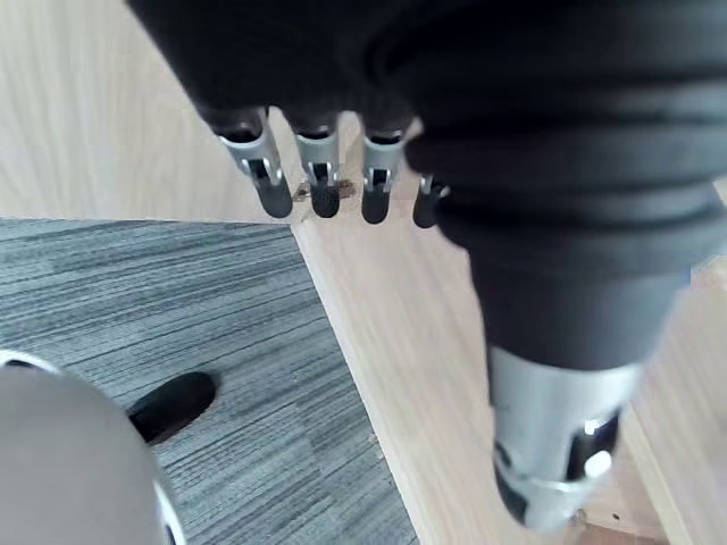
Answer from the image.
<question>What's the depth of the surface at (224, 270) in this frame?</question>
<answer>~0.58 m</answer>
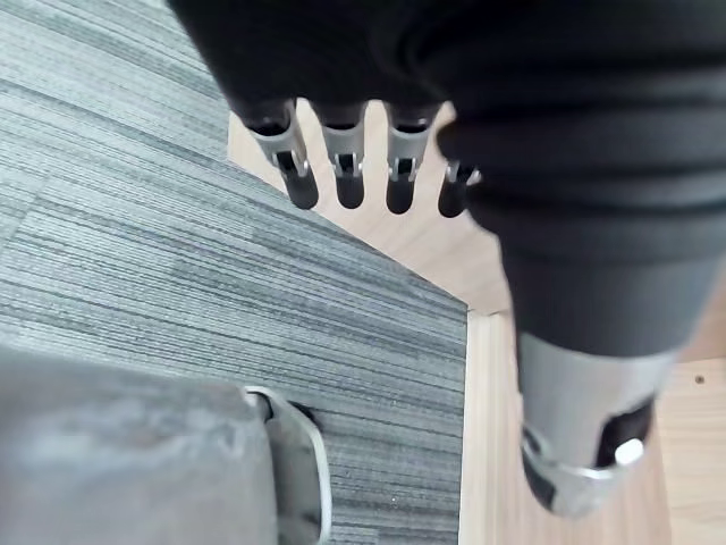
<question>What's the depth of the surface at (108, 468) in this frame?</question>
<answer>~0.15 m</answer>
